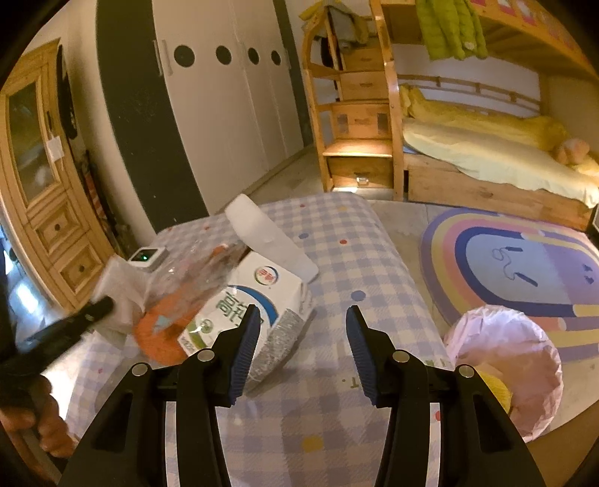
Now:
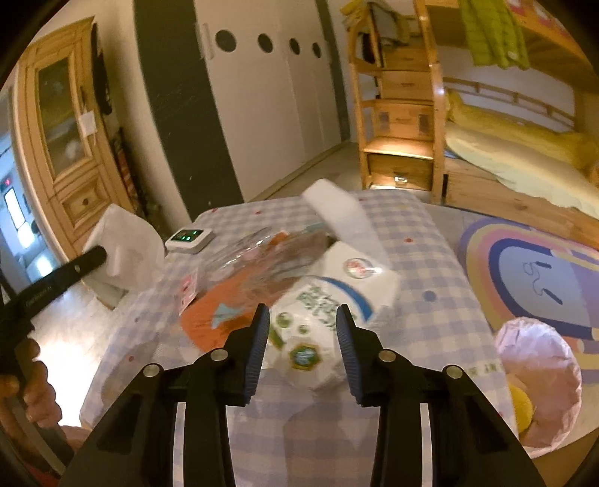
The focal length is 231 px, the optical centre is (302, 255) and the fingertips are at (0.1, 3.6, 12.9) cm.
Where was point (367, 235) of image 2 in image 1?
[280, 243]
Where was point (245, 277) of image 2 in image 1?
[183, 290]
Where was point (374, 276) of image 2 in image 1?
[279, 281]
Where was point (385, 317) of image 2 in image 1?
[292, 320]
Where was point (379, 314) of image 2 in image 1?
[284, 317]
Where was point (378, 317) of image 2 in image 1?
[283, 320]
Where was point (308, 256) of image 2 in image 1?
[228, 267]
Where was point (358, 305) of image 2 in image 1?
[265, 310]
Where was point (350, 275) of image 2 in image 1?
[260, 282]
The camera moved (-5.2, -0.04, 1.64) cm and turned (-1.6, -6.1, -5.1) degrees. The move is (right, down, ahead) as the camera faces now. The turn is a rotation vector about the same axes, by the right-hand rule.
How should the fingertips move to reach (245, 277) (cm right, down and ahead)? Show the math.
Same point in image 1: (183, 290)
Lens distortion: too large to triangulate
Estimated depth ≈ 23.2 cm
Right of the camera ≈ -5.9 cm
Down from the camera ≈ 2.3 cm
From the fingertips = (right, down, depth) - fingertips = (-5.9, 2.3, 23.2) - (0.1, 3.6, 12.9) = (-6.0, -1.3, 10.3) cm
Between the fingers? no
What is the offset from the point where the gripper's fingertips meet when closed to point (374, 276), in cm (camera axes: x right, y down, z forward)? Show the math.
Same point in image 1: (279, 281)
Lens distortion: small
Without the rotation = (279, 281) rotated by (1.6, 6.1, 5.1) degrees = (302, 273)
Shift in x = 302 - 374 = -72 px
Pixels from centre = 302 - 302 = 0 px
Depth = (focal length × move right - pixels from centre × move ahead) / shift = (231 × (-5.2) - 0 × 1.64) / (-72) = (-1201.2 - 0) / (-72) = -1201.2 / (-72) = 16.7 cm
Right of the camera ≈ 5.4 cm
Down from the camera ≈ 1.6 cm
From the fingertips = (right, down, depth) - fingertips = (5.4, 1.6, 16.7) - (0.1, 3.6, 12.9) = (5.3, -2.0, 3.8) cm
Between the fingers? no
